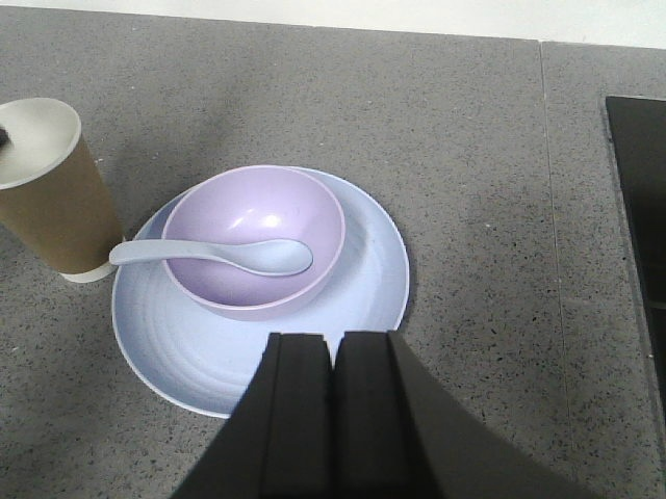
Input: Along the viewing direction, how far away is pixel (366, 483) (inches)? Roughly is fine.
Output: roughly 3 in
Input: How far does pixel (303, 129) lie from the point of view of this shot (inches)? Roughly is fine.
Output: roughly 21 in
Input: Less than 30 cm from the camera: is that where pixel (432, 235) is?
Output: nope
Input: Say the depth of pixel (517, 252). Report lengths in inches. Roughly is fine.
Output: roughly 17 in
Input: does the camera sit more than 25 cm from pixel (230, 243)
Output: yep
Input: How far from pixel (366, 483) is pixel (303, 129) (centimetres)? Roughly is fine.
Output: roughly 49 cm
